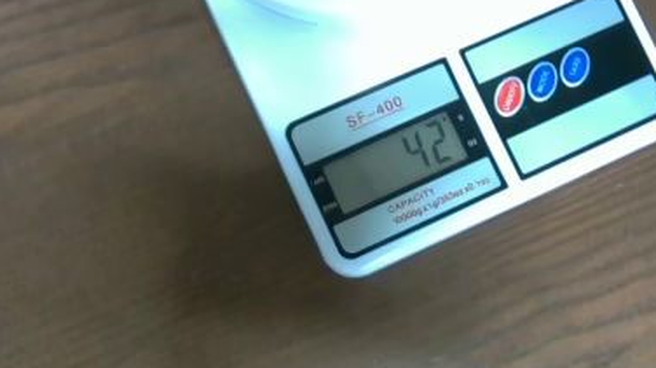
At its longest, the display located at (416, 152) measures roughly 2 in.
